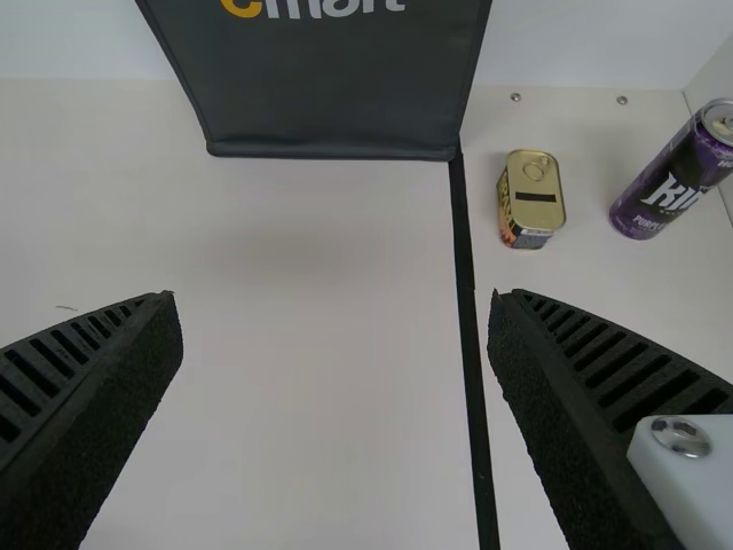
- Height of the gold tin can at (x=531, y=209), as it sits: 5 centimetres.
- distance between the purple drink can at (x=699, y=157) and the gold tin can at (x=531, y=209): 14 centimetres.
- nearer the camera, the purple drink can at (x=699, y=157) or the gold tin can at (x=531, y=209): The purple drink can.
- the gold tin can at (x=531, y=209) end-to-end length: 11 centimetres.
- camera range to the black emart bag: 44 centimetres.
